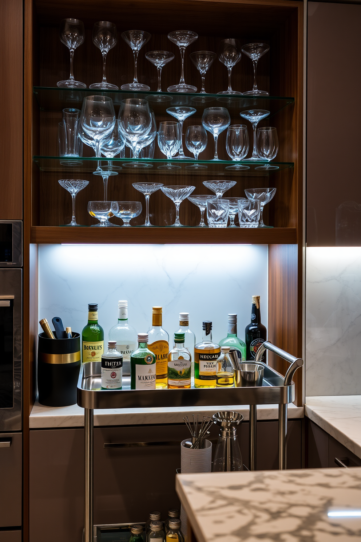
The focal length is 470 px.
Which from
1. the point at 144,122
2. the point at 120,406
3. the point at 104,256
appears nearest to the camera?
the point at 120,406

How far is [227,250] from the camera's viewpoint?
2.19 metres

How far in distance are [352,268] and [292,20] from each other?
1.02 m

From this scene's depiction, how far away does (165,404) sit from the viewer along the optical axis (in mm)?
1533

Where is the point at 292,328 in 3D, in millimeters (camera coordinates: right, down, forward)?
(449, 230, 1892)

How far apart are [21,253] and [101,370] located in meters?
0.51

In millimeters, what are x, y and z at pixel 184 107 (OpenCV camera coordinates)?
(17, -647, 1875)

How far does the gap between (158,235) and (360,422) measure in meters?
0.97

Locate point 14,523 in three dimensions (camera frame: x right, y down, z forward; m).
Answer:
(-0.58, 0.88, 1.66)

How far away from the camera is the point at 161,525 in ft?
5.28

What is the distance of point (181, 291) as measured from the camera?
216 centimetres

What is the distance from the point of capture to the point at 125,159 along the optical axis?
1.82 metres

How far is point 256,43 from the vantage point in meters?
1.92

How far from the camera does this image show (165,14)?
186 cm

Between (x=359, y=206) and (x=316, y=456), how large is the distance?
0.96m

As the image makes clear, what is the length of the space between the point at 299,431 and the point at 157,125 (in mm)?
1412

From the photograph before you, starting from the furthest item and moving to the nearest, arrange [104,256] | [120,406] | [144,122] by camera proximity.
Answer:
[104,256], [144,122], [120,406]

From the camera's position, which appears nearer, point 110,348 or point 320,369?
point 110,348

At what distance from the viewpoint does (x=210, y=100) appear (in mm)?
1941

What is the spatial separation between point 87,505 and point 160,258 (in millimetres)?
1047

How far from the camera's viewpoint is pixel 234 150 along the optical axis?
75.1 inches

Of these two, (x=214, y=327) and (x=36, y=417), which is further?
(x=214, y=327)

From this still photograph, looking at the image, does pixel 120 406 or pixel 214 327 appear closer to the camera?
pixel 120 406
